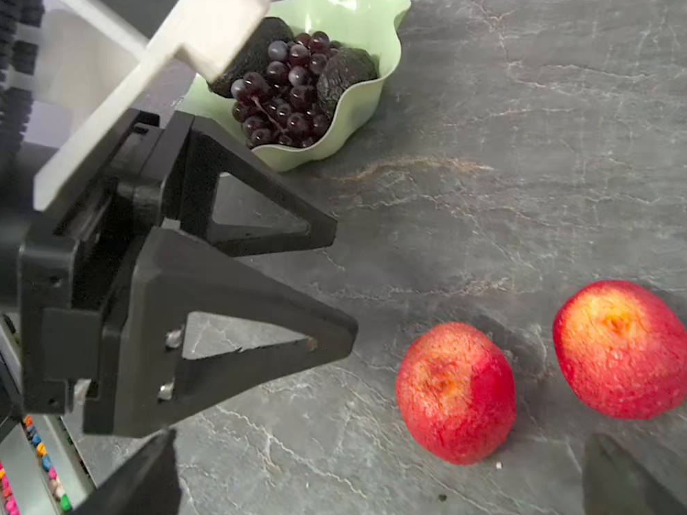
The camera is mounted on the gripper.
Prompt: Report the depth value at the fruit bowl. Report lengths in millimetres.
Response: 441 mm

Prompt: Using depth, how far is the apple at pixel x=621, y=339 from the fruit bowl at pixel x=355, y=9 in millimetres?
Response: 360 mm

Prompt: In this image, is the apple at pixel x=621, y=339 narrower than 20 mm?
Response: No

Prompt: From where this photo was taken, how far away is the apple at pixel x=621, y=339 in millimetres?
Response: 182 mm

